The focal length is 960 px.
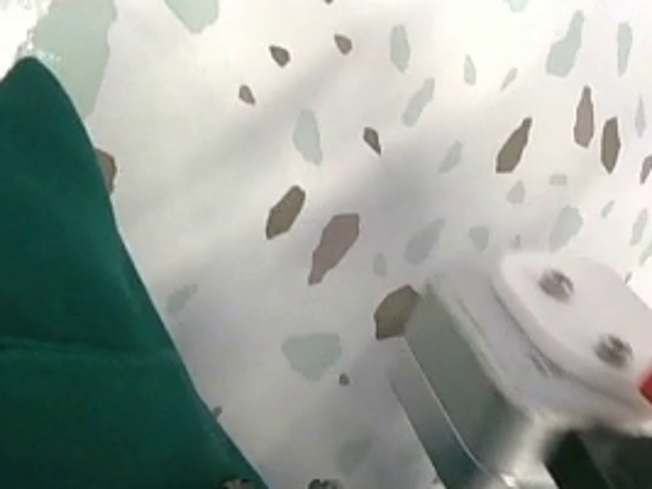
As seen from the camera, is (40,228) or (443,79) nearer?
(40,228)

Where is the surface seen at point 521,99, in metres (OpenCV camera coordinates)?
(0.056, -0.041, 0.278)

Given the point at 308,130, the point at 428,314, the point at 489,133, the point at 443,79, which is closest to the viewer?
the point at 428,314

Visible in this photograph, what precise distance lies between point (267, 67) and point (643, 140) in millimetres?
189

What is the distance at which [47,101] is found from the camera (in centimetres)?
14.5

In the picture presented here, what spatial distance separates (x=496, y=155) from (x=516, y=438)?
0.152 metres

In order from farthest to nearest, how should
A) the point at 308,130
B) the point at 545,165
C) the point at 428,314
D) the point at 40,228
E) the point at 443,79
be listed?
the point at 545,165 > the point at 443,79 > the point at 308,130 > the point at 428,314 > the point at 40,228

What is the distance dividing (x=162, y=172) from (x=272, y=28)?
0.039 metres

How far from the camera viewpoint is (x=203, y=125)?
195mm

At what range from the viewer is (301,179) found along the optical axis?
220 millimetres

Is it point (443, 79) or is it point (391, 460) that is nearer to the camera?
point (443, 79)

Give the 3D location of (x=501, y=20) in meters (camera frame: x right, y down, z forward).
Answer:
(0.047, -0.059, 0.261)

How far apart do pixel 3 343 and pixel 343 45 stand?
0.396ft

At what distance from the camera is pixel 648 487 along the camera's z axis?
13.2cm

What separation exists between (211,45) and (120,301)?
0.233ft

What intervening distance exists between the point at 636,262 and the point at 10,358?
29.6 cm

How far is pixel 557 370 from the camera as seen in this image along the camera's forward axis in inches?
5.46

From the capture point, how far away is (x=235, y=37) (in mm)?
196

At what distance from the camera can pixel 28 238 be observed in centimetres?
12.9

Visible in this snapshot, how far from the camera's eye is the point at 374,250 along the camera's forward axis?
0.247 meters

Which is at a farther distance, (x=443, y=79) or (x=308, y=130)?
(x=443, y=79)

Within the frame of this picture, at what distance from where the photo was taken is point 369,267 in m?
0.247

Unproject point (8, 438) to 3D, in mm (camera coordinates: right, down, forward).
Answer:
(-40, 25, 119)
